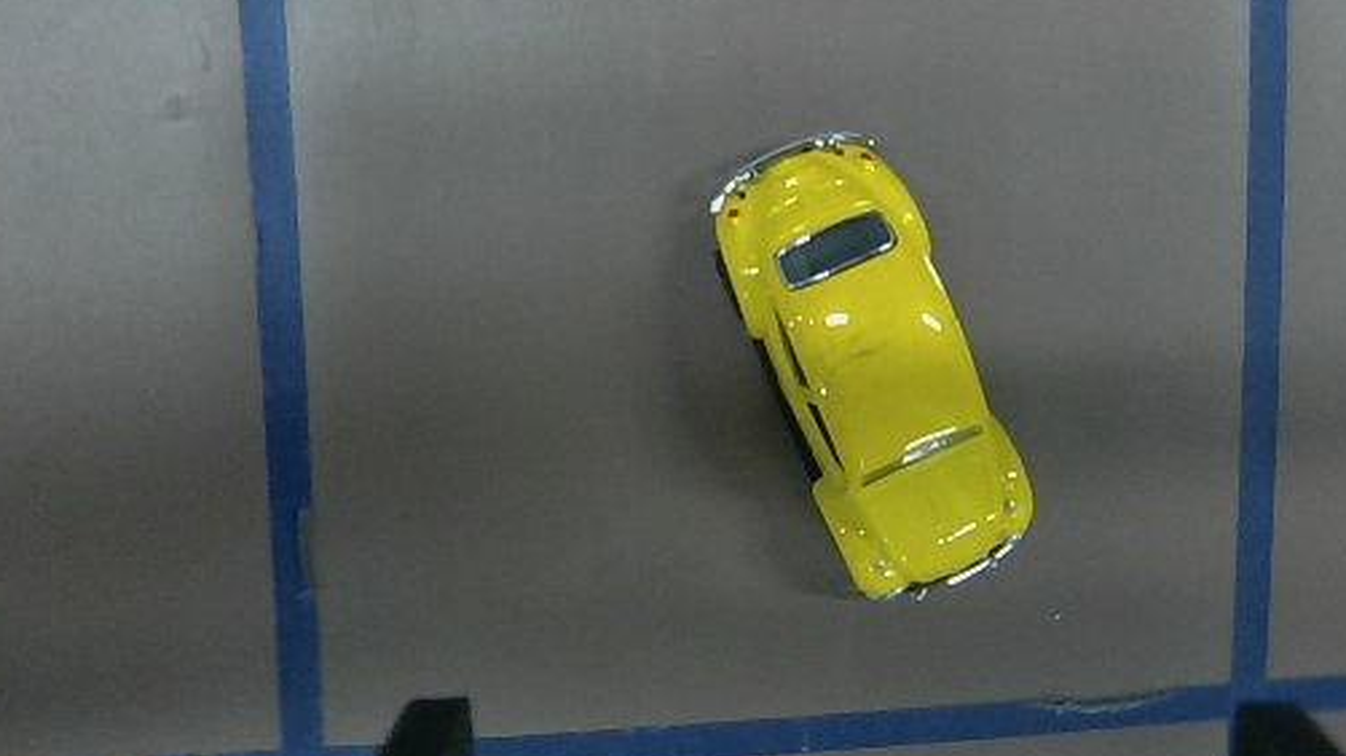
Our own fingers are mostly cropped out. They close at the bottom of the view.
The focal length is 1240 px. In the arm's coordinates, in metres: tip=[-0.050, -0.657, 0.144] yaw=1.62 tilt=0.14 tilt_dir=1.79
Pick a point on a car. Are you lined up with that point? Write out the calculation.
Car: pixel (824, 256)
Going straight down, the gripper lands at: (715, 470)
Gap right in the picture ≈ 0.021 m
Gap up in the picture ≈ 0.054 m
Picture right, in the arm's axes = (cos(yaw), sin(yaw)) = (cos(1.62), sin(1.62)) = (-0.049, 0.999)
Picture up, in the arm's axes = (-sin(yaw), cos(yaw)) = (-0.999, -0.049)
Move = gap right × picture right + gap up × picture up = 0.021 × (-0.049, 0.999) + 0.054 × (-0.999, -0.049) = (-0.055, 0.018) m
New position = tip + move = (-0.050, -0.657) + (-0.055, 0.018) = (-0.105, -0.639) m
Distance to move = √((-0.055)² + 0.018²) = 0.058 m
Lined up (within 0.02 m)? 0.058 ≥ 0.02, so no
